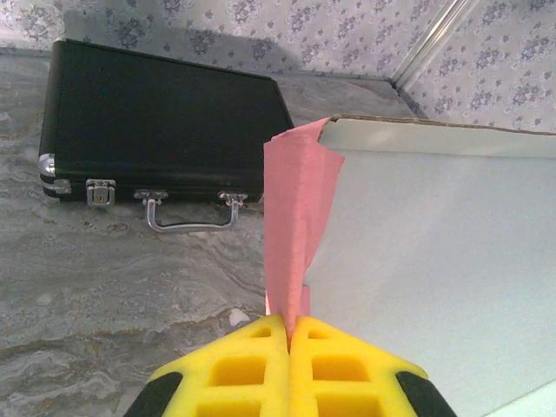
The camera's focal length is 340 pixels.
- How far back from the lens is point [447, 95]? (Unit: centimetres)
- 81.4 cm
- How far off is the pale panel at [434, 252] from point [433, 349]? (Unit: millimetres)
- 41 mm
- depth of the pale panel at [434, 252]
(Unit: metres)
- 0.127 m
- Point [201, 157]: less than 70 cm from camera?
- Yes
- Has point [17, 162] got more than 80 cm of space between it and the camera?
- No
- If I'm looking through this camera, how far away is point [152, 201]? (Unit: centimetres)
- 36.7 cm
